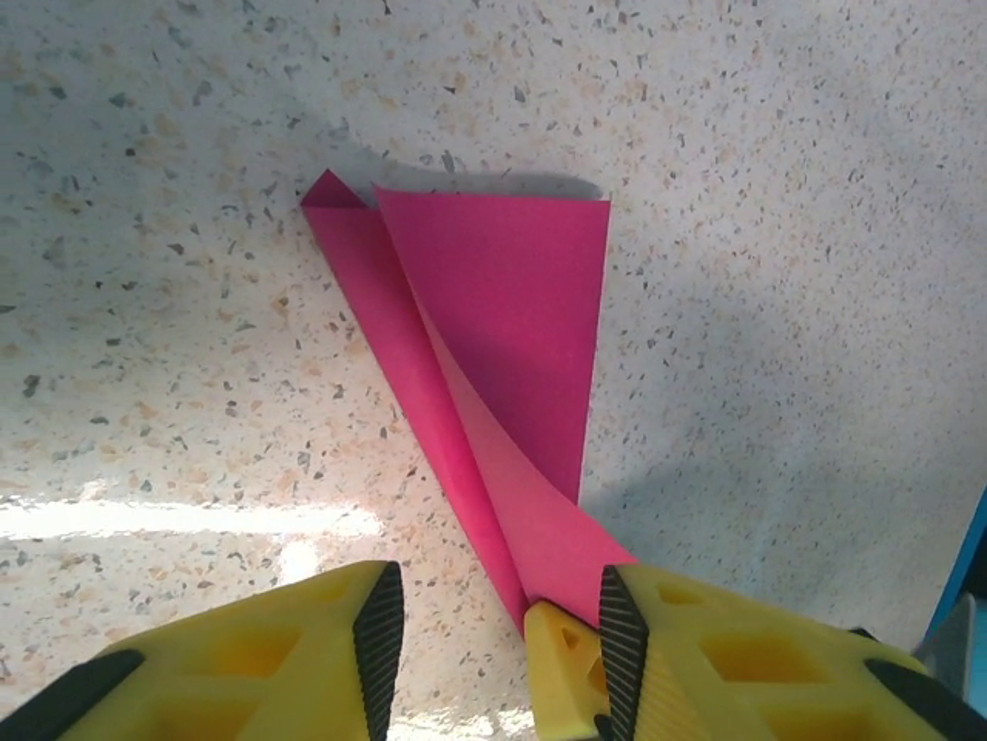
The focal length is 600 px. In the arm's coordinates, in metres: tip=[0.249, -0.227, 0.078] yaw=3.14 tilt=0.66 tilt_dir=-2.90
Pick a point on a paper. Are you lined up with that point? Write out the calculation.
Paper: pixel (471, 292)
Where the gripper would land if lowered straight down: (332, 439)
Offset right in the picture ≈ 0.039 m
Offset up in the picture ≈ 0.032 m
Picture right, in the arm's axes = (cos(yaw), sin(yaw)) = (cos(3.14), sin(3.14)) = (-1.000, 0.002)
Picture up, in the arm's axes = (-sin(yaw), cos(yaw)) = (-0.002, -1.000)
Move = offset right * picture right + offset up * picture up = 0.039 * (-1.000, 0.002) + 0.032 * (-0.002, -1.000) = (-0.039, -0.032) m
Goal = tip + move = (0.249, -0.227) + (-0.039, -0.032) = (0.210, -0.259) m
Length of the move = sqrt((-0.039)^2 + (-0.032)^2) = 0.050 m
Lined up (within 0.02 m)? 0.050 >= 0.02, so no
